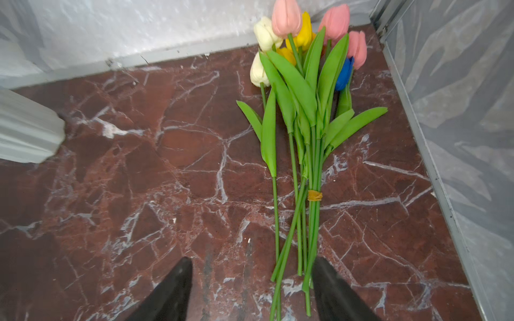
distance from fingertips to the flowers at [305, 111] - 7.4 in
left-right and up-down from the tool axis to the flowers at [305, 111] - right 2.9 in, then up 1.5 in
